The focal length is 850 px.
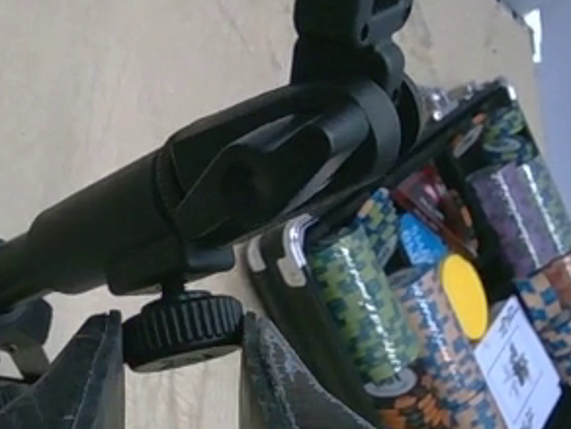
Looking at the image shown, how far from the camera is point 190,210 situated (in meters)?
0.136

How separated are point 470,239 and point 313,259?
6.33 inches

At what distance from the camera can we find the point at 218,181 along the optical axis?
13.1cm

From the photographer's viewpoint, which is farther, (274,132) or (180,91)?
(180,91)

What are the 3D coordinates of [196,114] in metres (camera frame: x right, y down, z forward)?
(-0.044, -0.048, 0.408)

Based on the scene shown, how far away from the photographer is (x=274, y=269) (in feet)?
1.263

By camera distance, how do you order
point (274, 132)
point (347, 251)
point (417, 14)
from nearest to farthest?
point (274, 132) < point (347, 251) < point (417, 14)

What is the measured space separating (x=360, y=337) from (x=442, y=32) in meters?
0.325

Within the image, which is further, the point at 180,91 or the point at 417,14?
the point at 417,14

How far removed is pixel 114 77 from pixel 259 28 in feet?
0.391

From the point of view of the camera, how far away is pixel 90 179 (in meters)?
0.346

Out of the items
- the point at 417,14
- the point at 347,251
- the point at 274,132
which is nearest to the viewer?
the point at 274,132

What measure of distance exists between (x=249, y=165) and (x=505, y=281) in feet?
1.476

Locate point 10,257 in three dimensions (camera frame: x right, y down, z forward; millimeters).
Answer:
(-57, 9, 171)

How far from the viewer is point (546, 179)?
587 mm

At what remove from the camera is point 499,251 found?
1.808 ft

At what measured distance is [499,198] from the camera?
548 millimetres

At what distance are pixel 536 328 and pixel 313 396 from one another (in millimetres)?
475

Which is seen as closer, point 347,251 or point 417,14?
point 347,251

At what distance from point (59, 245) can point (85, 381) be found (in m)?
0.054

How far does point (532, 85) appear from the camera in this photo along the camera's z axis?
0.752 meters

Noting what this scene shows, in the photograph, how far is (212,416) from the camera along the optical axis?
1.183ft

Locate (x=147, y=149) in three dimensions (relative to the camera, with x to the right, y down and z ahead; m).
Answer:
(-0.062, -0.029, 0.377)
